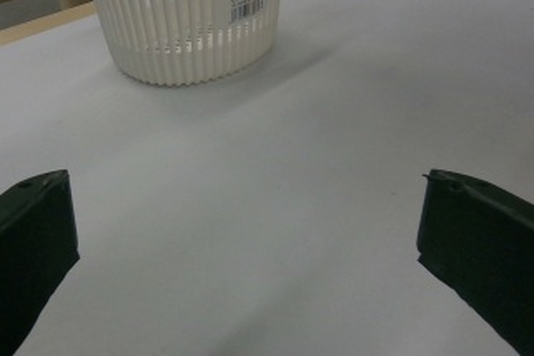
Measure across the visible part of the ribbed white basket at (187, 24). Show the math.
Real size ~ 13.7 cm
Opposite edges: (100, 21), (276, 21)
Apparent size = 276 - 100 = 176 px
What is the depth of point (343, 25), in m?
0.36
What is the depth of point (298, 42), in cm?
34.0
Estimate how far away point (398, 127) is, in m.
0.25
